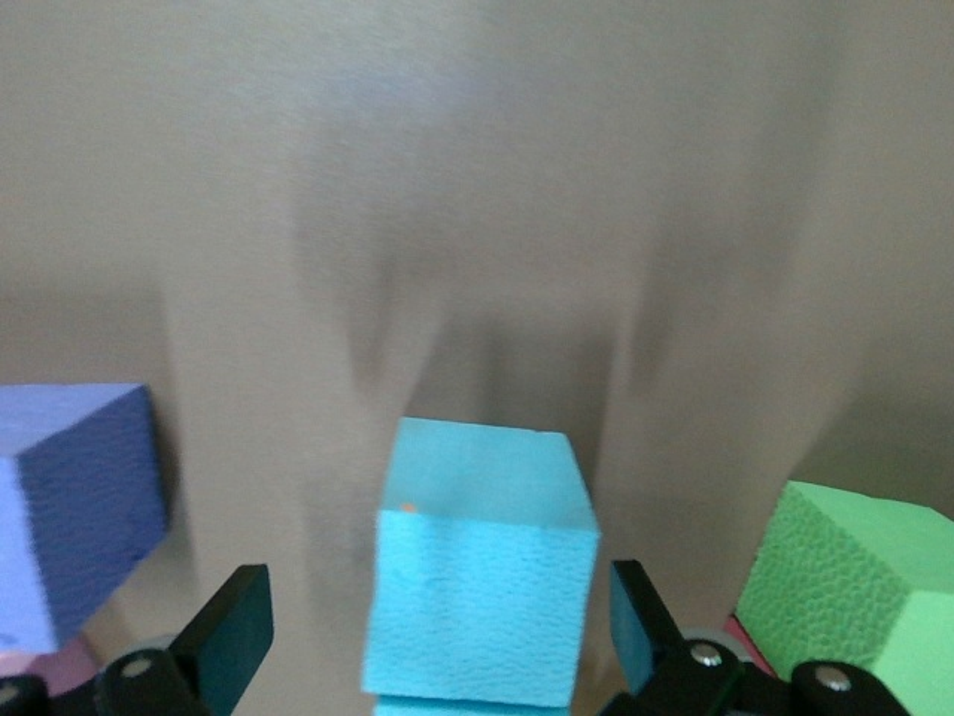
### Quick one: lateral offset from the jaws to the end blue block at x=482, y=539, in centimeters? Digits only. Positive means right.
1

